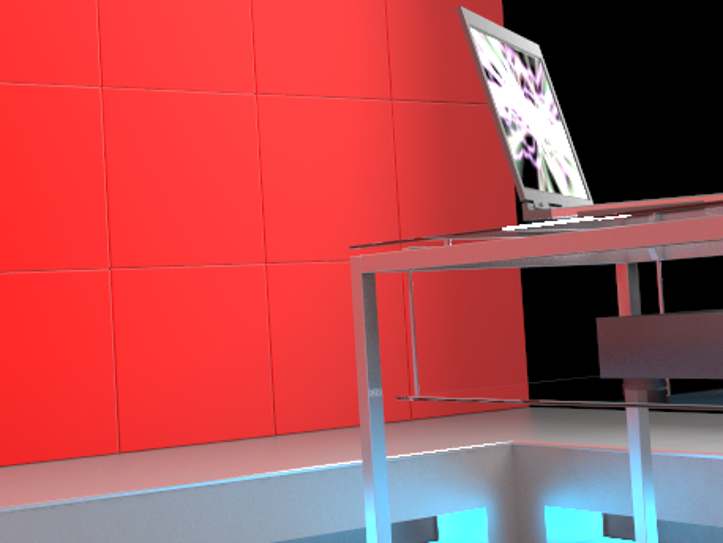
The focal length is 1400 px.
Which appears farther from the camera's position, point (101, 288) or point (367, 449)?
point (101, 288)

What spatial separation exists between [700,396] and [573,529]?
196cm

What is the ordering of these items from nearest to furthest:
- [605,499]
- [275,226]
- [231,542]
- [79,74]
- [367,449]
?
[367,449], [231,542], [605,499], [79,74], [275,226]

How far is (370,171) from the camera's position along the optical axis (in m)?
4.32

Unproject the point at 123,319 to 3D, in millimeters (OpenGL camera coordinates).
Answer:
(-648, -131, -3797)

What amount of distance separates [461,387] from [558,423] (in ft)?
1.84

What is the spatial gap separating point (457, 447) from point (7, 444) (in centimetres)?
115

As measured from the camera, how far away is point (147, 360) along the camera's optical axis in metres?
3.83

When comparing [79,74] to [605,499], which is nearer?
[605,499]

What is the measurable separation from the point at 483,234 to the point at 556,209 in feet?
0.33

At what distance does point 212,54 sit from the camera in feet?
13.2

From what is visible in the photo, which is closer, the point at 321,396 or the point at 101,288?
the point at 101,288

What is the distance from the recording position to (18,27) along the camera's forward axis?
3659 mm

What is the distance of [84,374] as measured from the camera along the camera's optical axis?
3720 millimetres

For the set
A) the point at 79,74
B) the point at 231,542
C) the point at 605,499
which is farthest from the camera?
the point at 79,74

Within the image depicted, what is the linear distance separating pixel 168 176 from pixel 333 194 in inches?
22.4

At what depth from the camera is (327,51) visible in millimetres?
4251

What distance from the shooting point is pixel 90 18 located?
3788mm

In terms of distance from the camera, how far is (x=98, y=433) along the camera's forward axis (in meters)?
3.73

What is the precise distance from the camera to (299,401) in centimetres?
412

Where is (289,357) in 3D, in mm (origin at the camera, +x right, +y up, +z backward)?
(-212, -252, -4108)

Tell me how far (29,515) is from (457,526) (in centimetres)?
121

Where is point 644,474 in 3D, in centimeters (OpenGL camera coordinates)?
(45, -32, -225)
